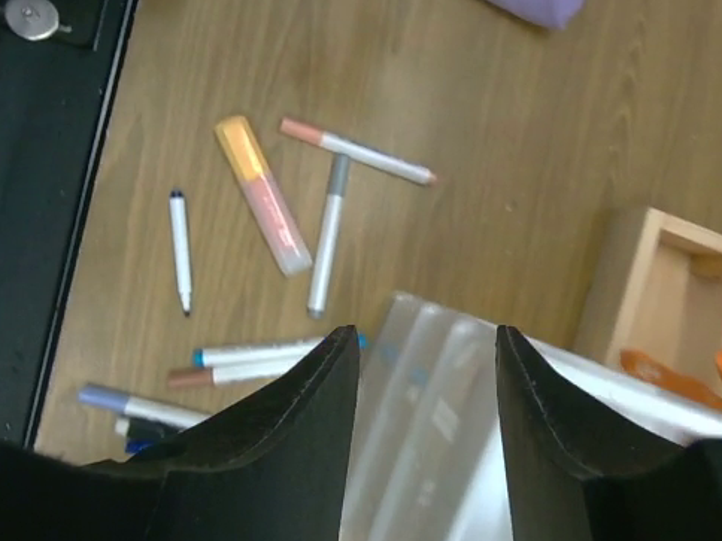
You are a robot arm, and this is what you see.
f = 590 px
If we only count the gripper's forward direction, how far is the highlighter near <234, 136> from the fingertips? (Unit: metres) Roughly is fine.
0.25 m

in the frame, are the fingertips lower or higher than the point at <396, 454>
higher

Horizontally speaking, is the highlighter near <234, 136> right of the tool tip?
no

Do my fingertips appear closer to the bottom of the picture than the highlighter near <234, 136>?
yes

